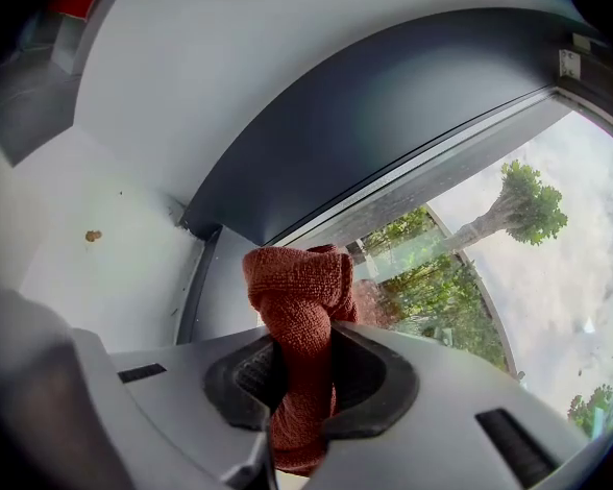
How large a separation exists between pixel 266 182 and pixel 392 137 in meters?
0.14

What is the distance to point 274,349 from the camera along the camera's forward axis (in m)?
0.08

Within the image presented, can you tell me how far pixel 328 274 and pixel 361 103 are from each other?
0.14m

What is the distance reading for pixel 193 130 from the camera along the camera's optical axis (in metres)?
0.13

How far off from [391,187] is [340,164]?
0.07 metres

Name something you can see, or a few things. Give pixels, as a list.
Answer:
- window glass (522, 283)

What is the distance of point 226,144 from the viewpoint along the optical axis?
0.14 m

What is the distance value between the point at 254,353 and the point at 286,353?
0.064 ft

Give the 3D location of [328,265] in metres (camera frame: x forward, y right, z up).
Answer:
(0.089, 0.013, -0.012)

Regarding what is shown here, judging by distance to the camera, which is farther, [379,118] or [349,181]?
[349,181]

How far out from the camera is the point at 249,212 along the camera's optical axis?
0.585 feet

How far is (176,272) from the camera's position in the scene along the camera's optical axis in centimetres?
15.7

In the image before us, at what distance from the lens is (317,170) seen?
0.15 metres

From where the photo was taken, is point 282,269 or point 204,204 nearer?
point 282,269

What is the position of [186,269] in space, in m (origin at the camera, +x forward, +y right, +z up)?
(0.168, -0.148, -0.031)

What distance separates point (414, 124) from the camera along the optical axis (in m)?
0.11

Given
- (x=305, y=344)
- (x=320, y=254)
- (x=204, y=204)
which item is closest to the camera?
(x=305, y=344)

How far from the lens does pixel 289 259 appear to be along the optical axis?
0.305 feet
